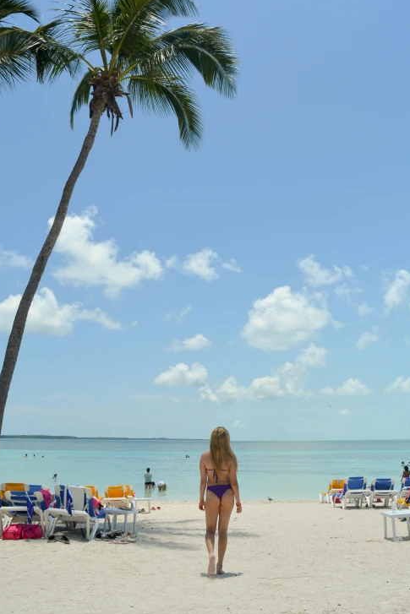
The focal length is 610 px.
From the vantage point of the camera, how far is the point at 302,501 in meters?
18.8

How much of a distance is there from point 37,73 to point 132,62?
7.06ft

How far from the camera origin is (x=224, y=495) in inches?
240

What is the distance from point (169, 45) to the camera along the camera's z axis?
12.9m

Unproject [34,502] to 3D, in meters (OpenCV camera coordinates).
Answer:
(-2.47, 2.83, 8.83)

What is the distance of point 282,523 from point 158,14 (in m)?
10.5

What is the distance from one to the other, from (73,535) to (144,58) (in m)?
9.35

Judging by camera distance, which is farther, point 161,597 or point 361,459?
point 361,459

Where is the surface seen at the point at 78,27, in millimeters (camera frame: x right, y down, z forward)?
(-2616, -5774, 12465)

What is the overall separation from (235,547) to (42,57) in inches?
417

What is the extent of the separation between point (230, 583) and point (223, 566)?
41.0 inches

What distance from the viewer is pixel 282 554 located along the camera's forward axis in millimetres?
7887

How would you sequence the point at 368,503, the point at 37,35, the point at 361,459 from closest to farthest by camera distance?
the point at 37,35 → the point at 368,503 → the point at 361,459

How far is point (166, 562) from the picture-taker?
726 cm

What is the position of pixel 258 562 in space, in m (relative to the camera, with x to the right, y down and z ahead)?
(0.63, 3.03, 7.21)

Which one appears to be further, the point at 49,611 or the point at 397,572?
the point at 397,572

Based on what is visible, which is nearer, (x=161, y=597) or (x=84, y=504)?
(x=161, y=597)

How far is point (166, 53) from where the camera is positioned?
12729 millimetres

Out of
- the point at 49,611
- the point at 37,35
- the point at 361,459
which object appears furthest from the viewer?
the point at 361,459

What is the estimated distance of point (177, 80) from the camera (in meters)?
13.3

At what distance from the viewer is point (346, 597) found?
5.33 meters

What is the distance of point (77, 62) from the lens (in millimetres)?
13119

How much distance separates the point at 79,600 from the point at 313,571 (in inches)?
105
